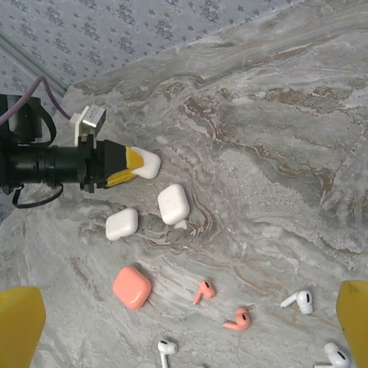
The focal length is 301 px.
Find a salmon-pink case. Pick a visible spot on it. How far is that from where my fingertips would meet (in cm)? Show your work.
Where the fingertips would meet: pixel (190, 297), depth: about 9.3 cm
Salmon-pink case: pixel (131, 287), depth: about 40.1 cm
Ahead = object depth - fingertip depth = 40.1 - 9.3 = 30.8 cm
Right of the fingertips: about -7.6 cm
Down from the fingertips: about 10.3 cm
Straight-line distance = sqrt(ahead^2 + right^2 + down^2) = sqrt(30.8^2 + (-7.6)^2 + 10.3^2) = 33.4 cm
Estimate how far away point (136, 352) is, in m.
0.376
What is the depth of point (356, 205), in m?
0.319
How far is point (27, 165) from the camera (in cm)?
40.1
